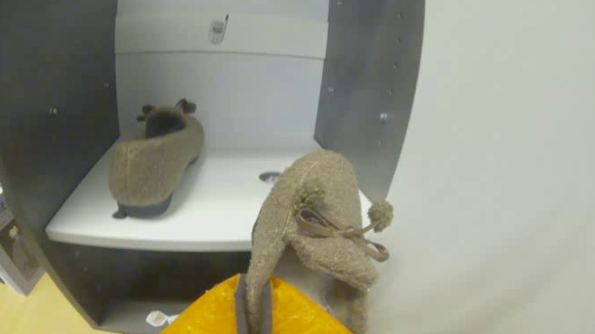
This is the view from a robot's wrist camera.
**What distance separates the spot at column 201, row 103 from the camera? Use inches. Use a full sentence.**
Along the camera's viewing axis, the spot at column 201, row 103 is 18.0 inches out.

**Where along the depth axis is the spot at column 427, row 214, counting from the camera? Use inches. Use a full sentence.**
Seen from the camera, the spot at column 427, row 214 lies at a depth of 10.2 inches.

**Depth estimate for the spot at column 79, row 175, please. Use inches. Use a full sentence.**
The camera sees the spot at column 79, row 175 at a depth of 11.1 inches.

**I'd like the distance from the camera to the spot at column 379, row 39. Use inches. Use a full sentence.**
Seen from the camera, the spot at column 379, row 39 lies at a depth of 12.1 inches.

**Find out if the spot at column 379, row 68 is farther than 9.1 inches from the camera**
yes

**In this picture, how far from the camera is the spot at column 249, row 90? Use inches. Use a full sentence.**
The spot at column 249, row 90 has a depth from the camera of 18.4 inches.

